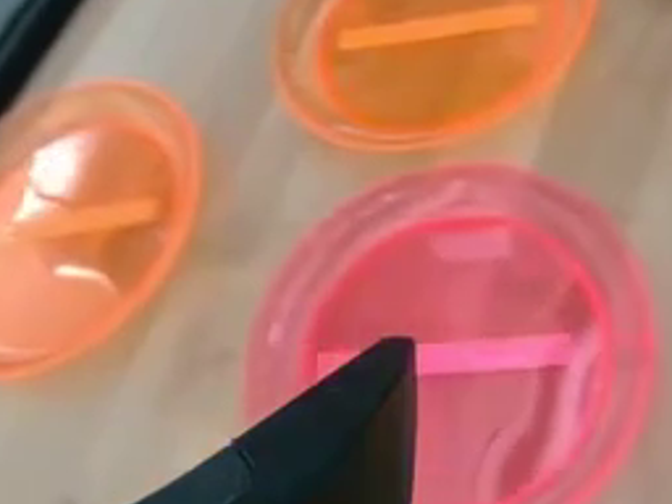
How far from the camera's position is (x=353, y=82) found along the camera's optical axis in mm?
405

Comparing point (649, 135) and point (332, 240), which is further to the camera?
point (332, 240)

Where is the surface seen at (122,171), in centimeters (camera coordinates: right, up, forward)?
(-10.1, 3.9, 43.8)

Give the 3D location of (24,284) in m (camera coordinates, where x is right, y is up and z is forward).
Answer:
(-0.142, -0.015, 0.428)

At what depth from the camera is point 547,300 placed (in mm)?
314

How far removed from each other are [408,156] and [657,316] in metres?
0.13

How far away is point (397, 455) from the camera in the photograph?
0.314 ft

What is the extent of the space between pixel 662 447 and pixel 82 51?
37.8 centimetres

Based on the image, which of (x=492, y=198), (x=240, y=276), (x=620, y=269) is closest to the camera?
(x=620, y=269)

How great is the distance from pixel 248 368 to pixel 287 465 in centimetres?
28.7

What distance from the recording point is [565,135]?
345 millimetres

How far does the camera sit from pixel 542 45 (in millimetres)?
369

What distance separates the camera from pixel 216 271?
15.19 inches

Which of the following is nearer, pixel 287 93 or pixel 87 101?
pixel 287 93

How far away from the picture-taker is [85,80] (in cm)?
48.6

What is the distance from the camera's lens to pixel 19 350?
16.02 inches

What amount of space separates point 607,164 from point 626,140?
1.3cm

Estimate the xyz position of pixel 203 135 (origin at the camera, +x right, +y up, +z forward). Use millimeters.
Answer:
(-62, 57, 430)

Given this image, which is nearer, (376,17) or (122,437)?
(122,437)

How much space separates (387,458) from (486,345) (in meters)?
0.23

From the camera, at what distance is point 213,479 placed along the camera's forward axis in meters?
0.07

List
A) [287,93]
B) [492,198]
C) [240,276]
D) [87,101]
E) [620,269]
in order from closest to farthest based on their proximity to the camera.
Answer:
1. [620,269]
2. [492,198]
3. [240,276]
4. [287,93]
5. [87,101]

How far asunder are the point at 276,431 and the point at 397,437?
0.79 inches
